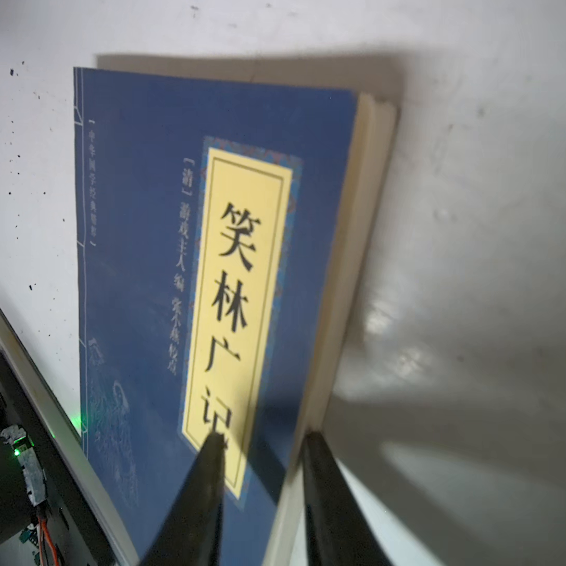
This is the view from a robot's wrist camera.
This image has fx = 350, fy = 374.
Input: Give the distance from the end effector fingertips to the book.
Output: roughly 2.7 inches
